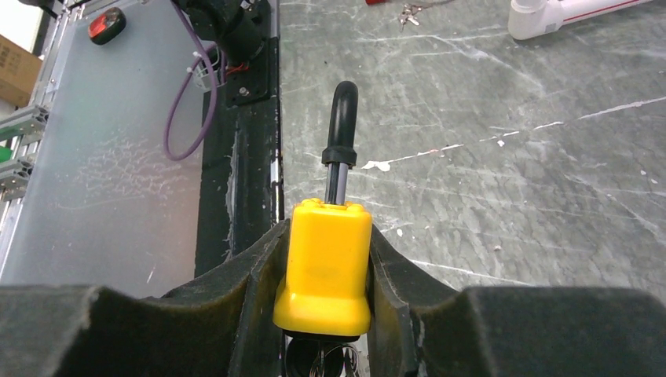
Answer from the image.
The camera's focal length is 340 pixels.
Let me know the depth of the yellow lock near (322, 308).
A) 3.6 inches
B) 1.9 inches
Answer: A
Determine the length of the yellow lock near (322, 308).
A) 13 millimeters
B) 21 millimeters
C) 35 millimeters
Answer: C
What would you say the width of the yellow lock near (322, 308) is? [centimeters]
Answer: 2.2 centimeters
